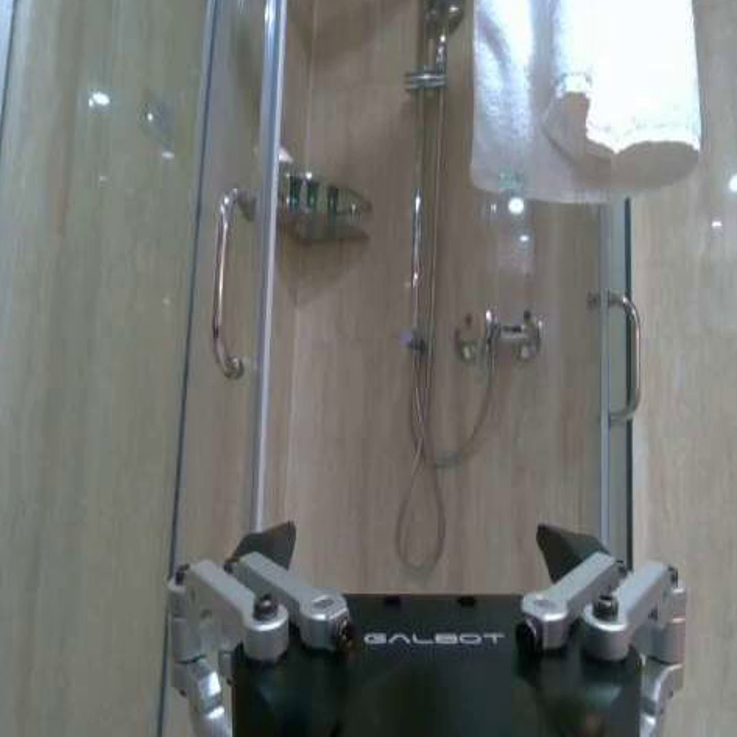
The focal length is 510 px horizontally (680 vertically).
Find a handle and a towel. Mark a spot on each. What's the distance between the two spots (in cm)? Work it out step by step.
Handle: pixel (232, 366), depth ≈ 50.1 cm
Towel: pixel (585, 74), depth ≈ 47.7 cm
Gap in the image plane ≈ 39.9 cm
Depth gap = 50.1 - 47.7 = 2.4 cm
Total distance = sqrt(gap in the image plane^2 + depth gap^2) = sqrt(39.9^2 + 2.4^2) = 40.0 cm
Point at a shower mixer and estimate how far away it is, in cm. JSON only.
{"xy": [578, 658], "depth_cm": 12.3}
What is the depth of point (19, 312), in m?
0.59
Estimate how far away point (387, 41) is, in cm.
140.1
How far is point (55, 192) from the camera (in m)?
0.60
